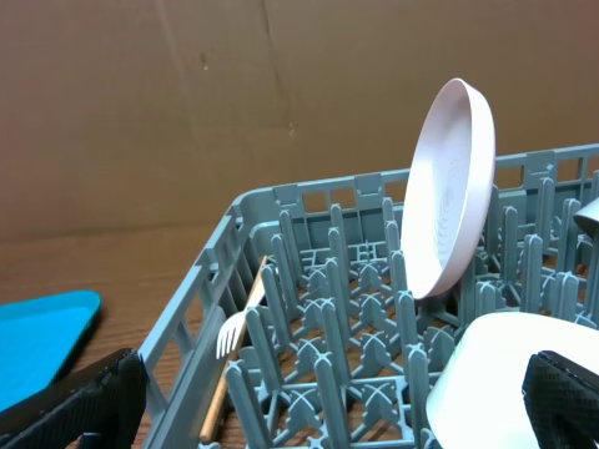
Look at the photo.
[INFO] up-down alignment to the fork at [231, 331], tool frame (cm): 14 down
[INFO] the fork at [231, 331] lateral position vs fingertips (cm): 8 to the left
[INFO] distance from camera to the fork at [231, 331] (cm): 32
